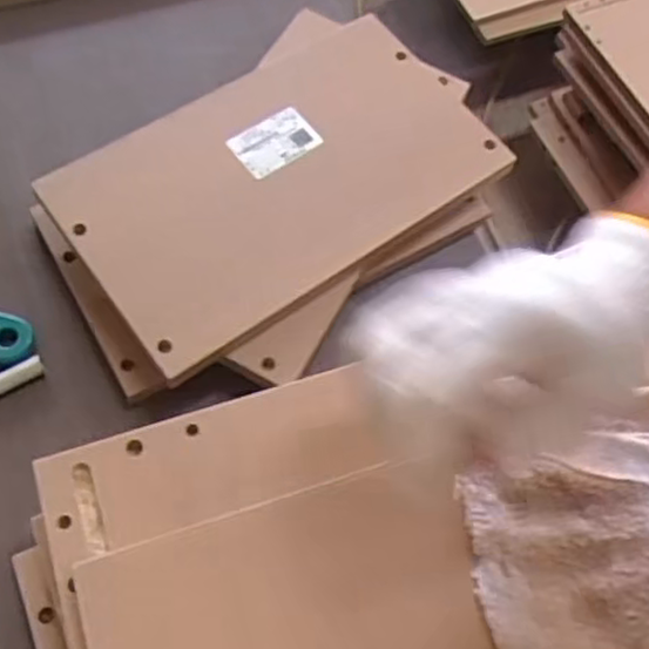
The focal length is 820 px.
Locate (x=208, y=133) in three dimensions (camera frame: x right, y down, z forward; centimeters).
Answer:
(-8.2, -13.5, 57.5)

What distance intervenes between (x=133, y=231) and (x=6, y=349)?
114 mm

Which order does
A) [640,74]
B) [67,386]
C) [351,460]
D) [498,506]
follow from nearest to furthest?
[498,506], [351,460], [67,386], [640,74]

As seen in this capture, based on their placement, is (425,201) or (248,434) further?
(425,201)

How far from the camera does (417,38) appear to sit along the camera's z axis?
1526 millimetres

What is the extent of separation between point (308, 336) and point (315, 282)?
0.036 meters

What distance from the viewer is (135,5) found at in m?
0.671

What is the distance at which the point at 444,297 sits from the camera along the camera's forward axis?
0.353m

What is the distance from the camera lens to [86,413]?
0.537 metres

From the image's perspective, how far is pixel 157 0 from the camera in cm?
68.0

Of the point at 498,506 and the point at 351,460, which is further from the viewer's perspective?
the point at 351,460

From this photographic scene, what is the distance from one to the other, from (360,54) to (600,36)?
74.5 cm

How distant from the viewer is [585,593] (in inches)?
16.05

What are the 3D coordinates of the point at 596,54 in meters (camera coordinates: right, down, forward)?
(0.414, -0.411, 1.234)

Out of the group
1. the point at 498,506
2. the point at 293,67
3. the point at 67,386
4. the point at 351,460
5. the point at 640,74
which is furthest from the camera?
the point at 640,74

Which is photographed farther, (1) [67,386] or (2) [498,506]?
(1) [67,386]

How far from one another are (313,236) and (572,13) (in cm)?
84.9

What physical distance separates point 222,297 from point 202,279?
0.018 m

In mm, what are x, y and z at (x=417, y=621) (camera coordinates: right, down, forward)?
(45, 145, 412)

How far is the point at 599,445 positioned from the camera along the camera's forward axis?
0.436m

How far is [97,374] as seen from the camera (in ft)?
1.800

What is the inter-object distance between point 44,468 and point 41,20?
40.3 centimetres

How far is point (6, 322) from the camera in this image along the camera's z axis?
54.7 centimetres
